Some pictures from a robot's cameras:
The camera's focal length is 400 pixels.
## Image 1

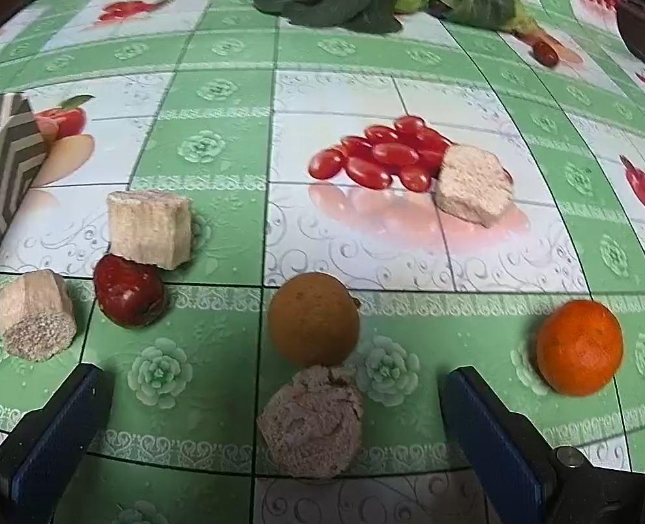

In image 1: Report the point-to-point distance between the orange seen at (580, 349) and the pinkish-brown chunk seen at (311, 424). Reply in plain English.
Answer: The segment joining the orange seen at (580, 349) and the pinkish-brown chunk seen at (311, 424) has a length of 8.6 cm.
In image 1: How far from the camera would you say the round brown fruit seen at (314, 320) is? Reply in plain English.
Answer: Looking through the camera, the round brown fruit seen at (314, 320) is about 10.5 cm away.
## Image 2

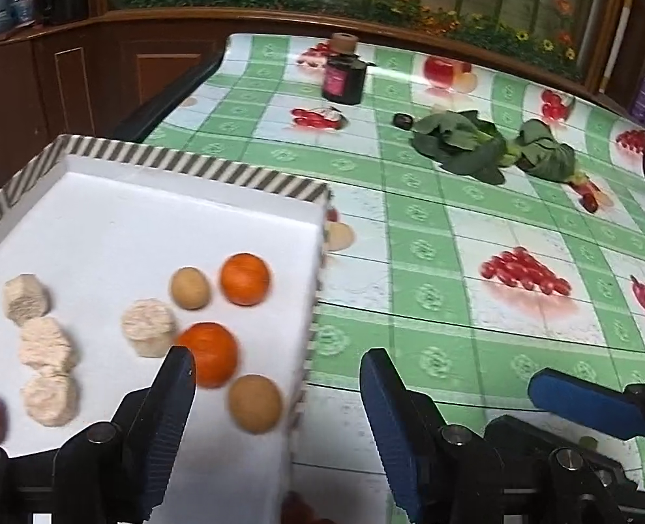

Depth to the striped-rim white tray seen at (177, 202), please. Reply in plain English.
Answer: The photo places the striped-rim white tray seen at (177, 202) at a depth of 29.3 cm.
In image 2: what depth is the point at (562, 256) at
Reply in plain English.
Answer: The camera's distance to the point at (562, 256) comes out to 34.3 cm.
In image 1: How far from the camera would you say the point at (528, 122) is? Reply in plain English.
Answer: The depth of the point at (528, 122) is 21.2 cm.
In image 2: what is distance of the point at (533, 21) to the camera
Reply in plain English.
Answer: The point at (533, 21) has a depth from the camera of 115.0 cm.
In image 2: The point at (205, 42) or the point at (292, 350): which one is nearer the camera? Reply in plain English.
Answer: Of the point at (205, 42) and the point at (292, 350), the lower depth value goes to the point at (292, 350).
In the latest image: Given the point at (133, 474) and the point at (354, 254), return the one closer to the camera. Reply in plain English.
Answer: Of the point at (133, 474) and the point at (354, 254), the camera is closer to the point at (133, 474).
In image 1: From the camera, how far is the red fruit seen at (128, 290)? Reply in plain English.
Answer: The depth of the red fruit seen at (128, 290) is 11.0 cm.
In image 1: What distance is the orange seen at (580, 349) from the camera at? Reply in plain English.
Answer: The orange seen at (580, 349) lies at roughly 10.6 cm from the camera.
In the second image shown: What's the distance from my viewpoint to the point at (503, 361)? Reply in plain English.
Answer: Seen from the camera, the point at (503, 361) lies at a depth of 24.5 cm.
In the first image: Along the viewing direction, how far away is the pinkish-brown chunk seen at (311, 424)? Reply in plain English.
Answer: The pinkish-brown chunk seen at (311, 424) appears at a camera distance of 9.4 cm.
